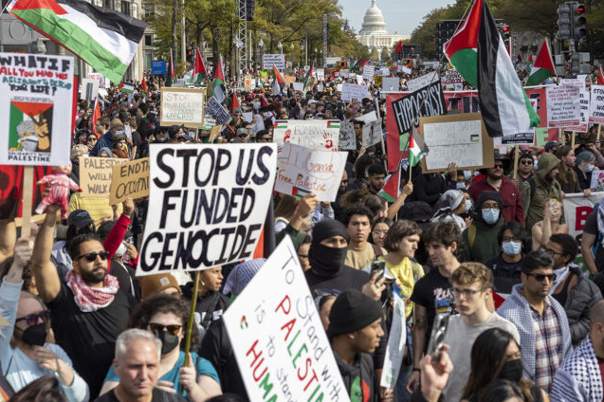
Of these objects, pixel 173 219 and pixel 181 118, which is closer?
pixel 173 219

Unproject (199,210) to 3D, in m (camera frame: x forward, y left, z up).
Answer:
(4.72, 0.50, -0.05)

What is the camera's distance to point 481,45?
11259 millimetres

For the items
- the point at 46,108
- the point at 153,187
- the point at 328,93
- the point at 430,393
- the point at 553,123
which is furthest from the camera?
the point at 328,93

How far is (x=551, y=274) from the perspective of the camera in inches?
224

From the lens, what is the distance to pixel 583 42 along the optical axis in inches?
2876

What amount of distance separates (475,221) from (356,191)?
4.16 feet

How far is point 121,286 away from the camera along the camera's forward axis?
6.12 meters

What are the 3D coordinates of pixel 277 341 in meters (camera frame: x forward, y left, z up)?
(4.10, 0.11, -0.60)

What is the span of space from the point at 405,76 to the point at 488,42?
54001 mm

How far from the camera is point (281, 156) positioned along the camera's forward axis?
25.1ft

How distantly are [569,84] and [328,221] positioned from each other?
8.97 metres

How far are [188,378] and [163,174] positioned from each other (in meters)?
0.97

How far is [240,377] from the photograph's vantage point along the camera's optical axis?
15.9ft

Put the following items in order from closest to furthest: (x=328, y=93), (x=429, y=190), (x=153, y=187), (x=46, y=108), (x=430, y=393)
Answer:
(x=430, y=393), (x=153, y=187), (x=46, y=108), (x=429, y=190), (x=328, y=93)

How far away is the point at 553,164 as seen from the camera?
33.2 feet

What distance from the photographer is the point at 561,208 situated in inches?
364

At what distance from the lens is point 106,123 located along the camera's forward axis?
55.9ft

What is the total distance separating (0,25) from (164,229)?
93.6ft

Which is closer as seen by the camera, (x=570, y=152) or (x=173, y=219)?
(x=173, y=219)

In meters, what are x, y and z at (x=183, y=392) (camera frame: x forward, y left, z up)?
(4.68, 0.58, -0.94)

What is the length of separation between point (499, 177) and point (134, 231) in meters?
4.14

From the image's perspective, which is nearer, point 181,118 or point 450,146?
point 450,146
